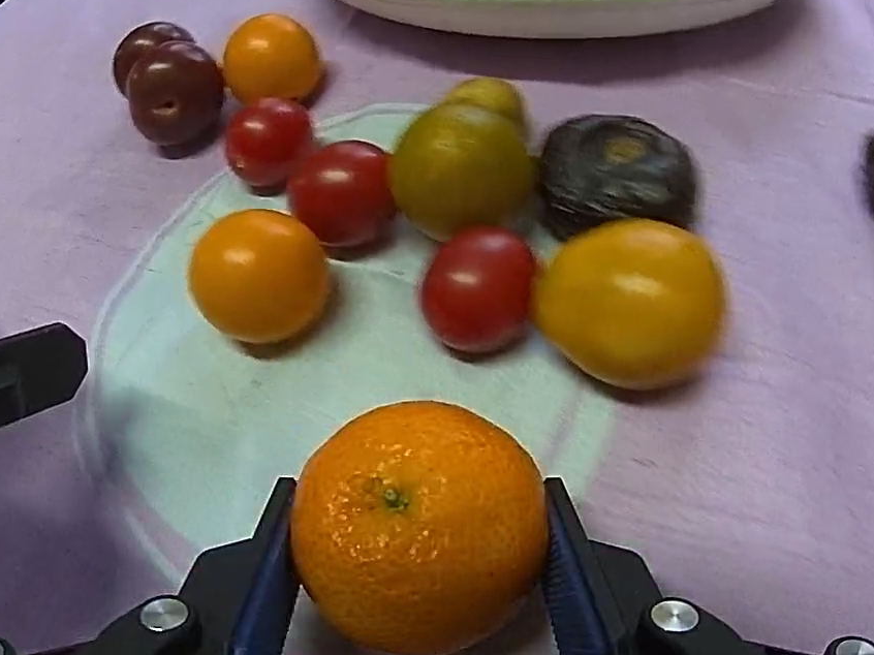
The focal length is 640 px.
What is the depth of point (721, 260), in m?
0.155
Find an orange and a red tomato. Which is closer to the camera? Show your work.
Orange: at (420, 541), depth ~ 9.0 cm
Red tomato: at (478, 280), depth ~ 13.8 cm
Compare the depths: 9.0 < 13.8
Closer: orange
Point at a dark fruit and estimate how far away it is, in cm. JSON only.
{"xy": [604, 168], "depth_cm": 15.4}
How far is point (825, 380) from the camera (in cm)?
13.0
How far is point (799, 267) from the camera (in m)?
0.150
